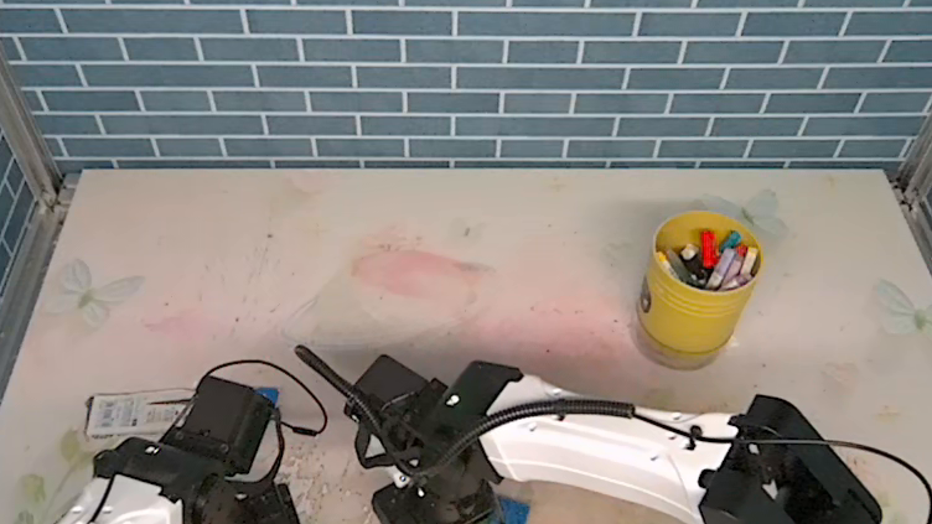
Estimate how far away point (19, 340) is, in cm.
108.1
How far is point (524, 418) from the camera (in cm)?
62.6
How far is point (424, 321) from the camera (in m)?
1.085
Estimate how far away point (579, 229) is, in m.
1.188
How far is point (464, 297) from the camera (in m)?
1.111
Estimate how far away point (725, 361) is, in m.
1.047
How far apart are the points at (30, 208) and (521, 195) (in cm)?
67.5
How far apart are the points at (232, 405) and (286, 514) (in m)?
0.141
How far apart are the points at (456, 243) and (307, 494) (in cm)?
38.5
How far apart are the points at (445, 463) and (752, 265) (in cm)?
47.3
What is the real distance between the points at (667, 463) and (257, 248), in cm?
72.4
